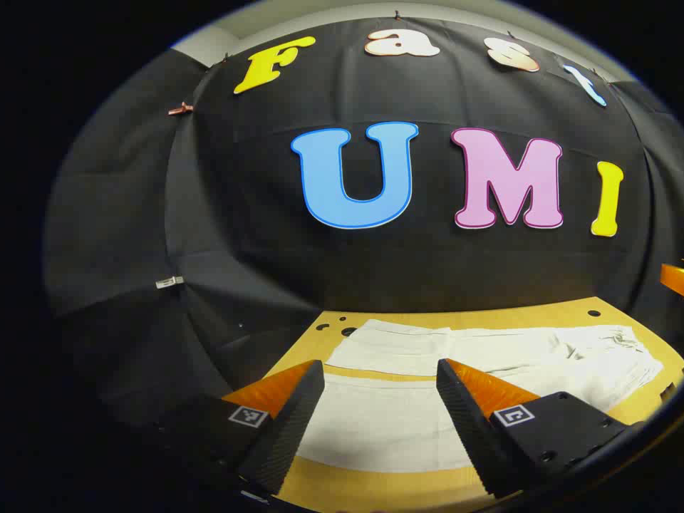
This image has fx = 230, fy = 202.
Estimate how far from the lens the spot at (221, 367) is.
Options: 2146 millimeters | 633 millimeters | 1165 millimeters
633 millimeters
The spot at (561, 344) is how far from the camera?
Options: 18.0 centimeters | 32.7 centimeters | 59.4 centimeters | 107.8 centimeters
32.7 centimeters
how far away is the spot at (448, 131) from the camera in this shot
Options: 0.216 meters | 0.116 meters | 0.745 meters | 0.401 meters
0.401 meters
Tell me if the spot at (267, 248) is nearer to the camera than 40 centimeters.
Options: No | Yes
No
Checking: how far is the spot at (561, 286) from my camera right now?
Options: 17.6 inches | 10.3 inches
17.6 inches
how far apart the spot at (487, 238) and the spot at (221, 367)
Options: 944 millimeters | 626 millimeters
944 millimeters
